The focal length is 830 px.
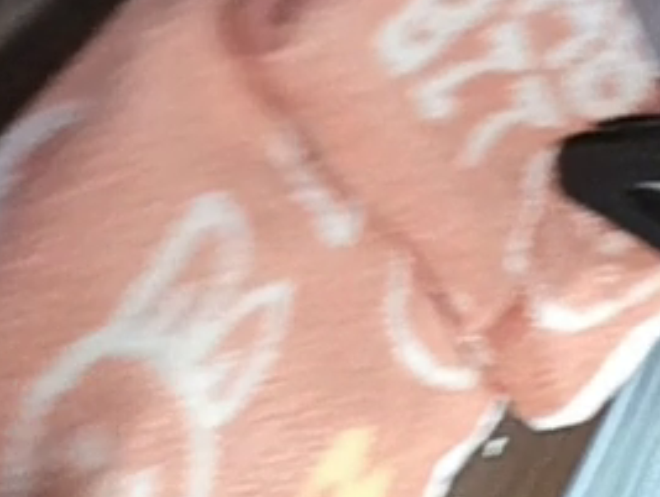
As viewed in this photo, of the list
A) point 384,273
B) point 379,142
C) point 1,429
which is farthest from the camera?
point 384,273

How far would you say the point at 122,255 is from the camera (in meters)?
0.108

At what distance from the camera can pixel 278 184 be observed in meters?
0.132

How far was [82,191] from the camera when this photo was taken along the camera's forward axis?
0.103m

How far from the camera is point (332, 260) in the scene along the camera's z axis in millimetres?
147

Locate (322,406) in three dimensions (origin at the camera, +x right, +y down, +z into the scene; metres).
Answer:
(-0.001, 0.029, 0.153)

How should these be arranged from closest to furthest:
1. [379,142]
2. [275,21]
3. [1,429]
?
[1,429], [275,21], [379,142]

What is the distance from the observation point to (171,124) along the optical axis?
0.114 m

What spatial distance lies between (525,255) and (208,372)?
0.256 feet

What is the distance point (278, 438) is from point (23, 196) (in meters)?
0.067

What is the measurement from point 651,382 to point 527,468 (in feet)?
0.388

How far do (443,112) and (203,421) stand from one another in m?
0.066

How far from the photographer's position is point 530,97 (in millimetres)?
149

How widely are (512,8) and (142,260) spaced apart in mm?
73

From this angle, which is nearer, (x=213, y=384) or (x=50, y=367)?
(x=50, y=367)

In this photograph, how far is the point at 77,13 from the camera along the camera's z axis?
0.120 metres

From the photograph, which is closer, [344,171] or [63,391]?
[63,391]

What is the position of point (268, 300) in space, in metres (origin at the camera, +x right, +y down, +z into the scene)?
(-0.010, 0.009, 0.137)

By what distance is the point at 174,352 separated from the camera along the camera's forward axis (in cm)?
12.0

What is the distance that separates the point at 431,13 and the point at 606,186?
0.198ft

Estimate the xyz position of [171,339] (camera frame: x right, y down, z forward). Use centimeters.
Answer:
(-2.3, 1.4, 12.0)

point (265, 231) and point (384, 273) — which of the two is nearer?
point (265, 231)

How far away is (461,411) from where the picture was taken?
0.622 ft
